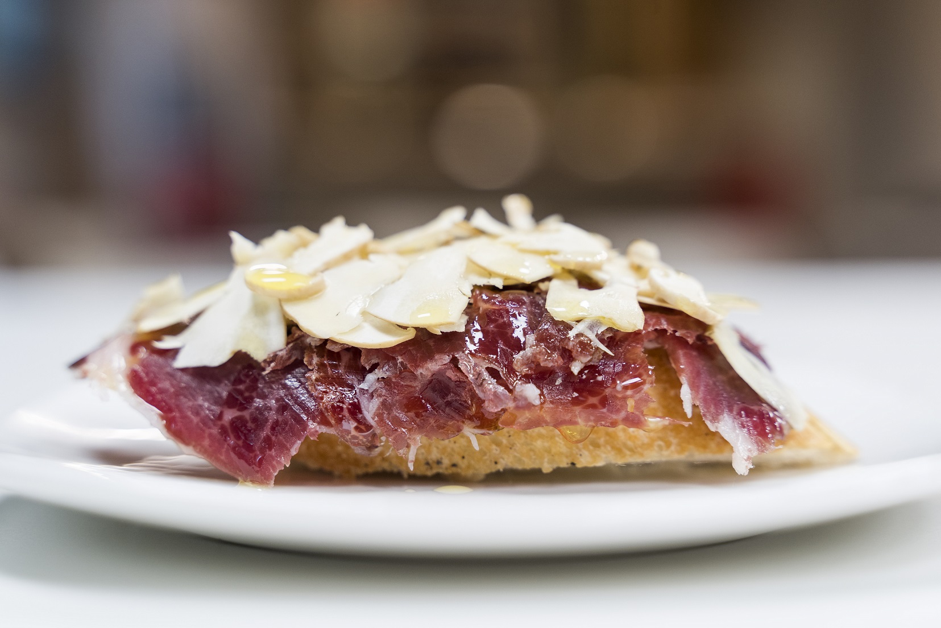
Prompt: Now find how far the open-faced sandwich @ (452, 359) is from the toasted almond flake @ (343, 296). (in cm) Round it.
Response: Looks like 2 cm.

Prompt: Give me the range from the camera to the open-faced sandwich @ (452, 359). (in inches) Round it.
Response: The camera is 7 in from the open-faced sandwich @ (452, 359).

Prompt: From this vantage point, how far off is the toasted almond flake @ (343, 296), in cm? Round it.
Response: Its depth is about 17 cm.

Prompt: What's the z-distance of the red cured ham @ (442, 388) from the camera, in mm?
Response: It's roughly 169 mm from the lens.

